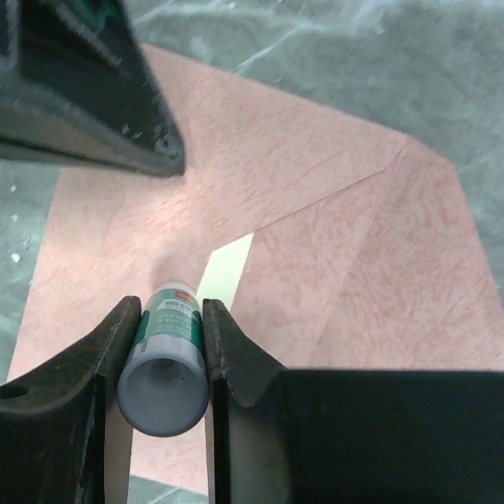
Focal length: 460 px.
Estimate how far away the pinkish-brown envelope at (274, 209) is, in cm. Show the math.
Physical size ≈ 14.8 cm
Endpoints: (51, 213), (467, 206)
Size in the image = sqrt((467 - 51)^2 + (213 - 206)^2) = 416 px
Depth = focal length * physical size / size in the image = 460 * 14.8 / 416 = 16.4 cm
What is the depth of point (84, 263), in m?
0.17
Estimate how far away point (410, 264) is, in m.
0.17
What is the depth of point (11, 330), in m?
0.18
